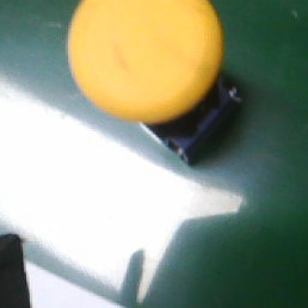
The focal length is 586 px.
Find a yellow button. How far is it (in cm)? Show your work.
Pixel: (146, 47)
Edge pixels: (75, 10), (215, 79)
Size in pixels = sqrt((215 - 75)**2 + (79 - 10)**2) = 156 px
Actual size ~ 3.6 cm
Distance = focal length * actual size / size in pixels = 586 * 3.6 / 156 = 13.5 cm
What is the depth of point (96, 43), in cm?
12.9
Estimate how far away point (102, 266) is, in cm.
20.4
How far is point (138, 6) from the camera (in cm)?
12.9
